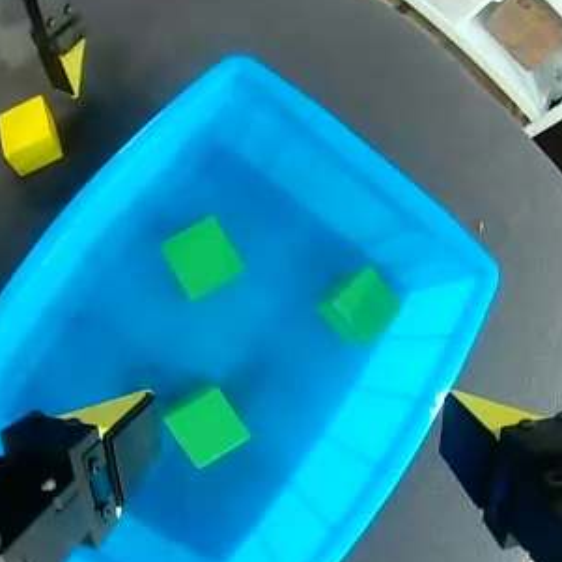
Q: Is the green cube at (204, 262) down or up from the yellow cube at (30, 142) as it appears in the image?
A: Down.
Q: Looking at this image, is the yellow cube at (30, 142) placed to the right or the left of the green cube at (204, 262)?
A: Left.
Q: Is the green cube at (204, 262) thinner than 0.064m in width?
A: Yes.
